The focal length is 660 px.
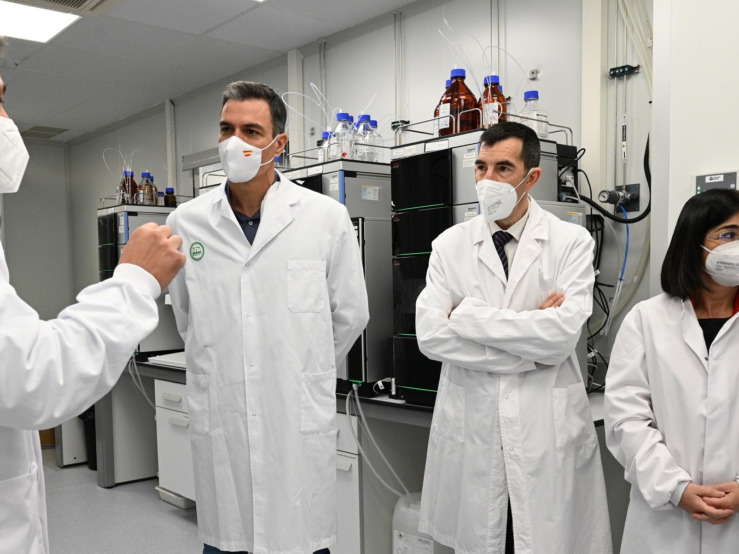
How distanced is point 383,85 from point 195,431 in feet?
8.22

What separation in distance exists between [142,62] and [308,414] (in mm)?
3390

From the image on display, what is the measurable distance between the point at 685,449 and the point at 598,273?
41.9 inches

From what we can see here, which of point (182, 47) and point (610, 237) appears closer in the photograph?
point (610, 237)

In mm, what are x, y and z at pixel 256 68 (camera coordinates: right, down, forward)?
(-768, -1416, 4452)

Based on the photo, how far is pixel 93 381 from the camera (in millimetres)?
857

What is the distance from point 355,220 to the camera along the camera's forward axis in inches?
97.8

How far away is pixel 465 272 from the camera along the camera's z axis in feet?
6.42

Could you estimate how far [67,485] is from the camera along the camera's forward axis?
13.4 ft

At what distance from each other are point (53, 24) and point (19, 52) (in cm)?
60

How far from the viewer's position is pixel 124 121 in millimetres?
5743

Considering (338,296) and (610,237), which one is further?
(610,237)

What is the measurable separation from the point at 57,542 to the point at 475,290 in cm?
250

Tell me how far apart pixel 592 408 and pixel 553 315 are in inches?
29.5

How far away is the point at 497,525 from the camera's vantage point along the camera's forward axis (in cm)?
180

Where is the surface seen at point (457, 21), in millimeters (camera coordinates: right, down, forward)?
(427, -1247, 3280)

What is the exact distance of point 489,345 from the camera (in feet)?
5.88

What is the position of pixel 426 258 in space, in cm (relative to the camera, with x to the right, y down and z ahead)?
(19, -6, 227)

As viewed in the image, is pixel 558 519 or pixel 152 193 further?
pixel 152 193

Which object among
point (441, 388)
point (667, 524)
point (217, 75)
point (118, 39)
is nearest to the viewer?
point (667, 524)

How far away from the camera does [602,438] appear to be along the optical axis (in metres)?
2.25

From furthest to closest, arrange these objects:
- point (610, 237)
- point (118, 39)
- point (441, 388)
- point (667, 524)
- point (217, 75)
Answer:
point (217, 75) → point (118, 39) → point (610, 237) → point (441, 388) → point (667, 524)

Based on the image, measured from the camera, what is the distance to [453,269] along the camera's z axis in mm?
1981
